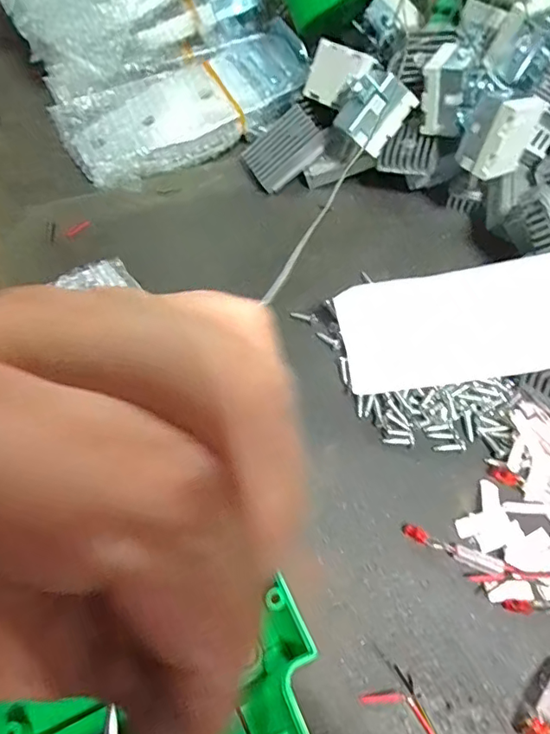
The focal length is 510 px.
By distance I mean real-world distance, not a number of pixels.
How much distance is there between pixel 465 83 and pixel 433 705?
28.3 centimetres

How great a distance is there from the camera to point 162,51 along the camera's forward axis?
0.347 metres

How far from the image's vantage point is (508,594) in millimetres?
201

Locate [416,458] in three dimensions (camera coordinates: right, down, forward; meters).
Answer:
(0.064, 0.041, 0.231)

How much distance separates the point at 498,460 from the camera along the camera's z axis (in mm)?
227

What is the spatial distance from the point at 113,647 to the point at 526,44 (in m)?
0.302

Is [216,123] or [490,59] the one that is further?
[216,123]

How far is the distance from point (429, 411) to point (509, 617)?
8.8cm

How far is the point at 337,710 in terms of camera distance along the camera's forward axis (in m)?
0.184

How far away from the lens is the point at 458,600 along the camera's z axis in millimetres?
203

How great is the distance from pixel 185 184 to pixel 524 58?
0.639 ft

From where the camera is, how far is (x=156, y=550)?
0.196ft

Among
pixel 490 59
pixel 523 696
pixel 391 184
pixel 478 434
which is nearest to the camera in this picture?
pixel 523 696

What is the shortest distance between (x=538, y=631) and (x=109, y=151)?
0.332 m

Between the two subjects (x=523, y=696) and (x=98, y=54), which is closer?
(x=523, y=696)

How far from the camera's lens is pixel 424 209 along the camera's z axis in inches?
12.25

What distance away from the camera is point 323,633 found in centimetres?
19.7

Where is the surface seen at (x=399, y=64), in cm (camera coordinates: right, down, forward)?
(7.2, -17.5, 29.6)

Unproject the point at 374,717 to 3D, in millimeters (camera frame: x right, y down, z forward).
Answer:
(36, 126, 184)

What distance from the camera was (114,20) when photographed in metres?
0.324

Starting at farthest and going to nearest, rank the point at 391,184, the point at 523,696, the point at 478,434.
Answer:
1. the point at 391,184
2. the point at 478,434
3. the point at 523,696

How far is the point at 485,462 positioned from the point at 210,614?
19.6 centimetres

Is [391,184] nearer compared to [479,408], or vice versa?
[479,408]
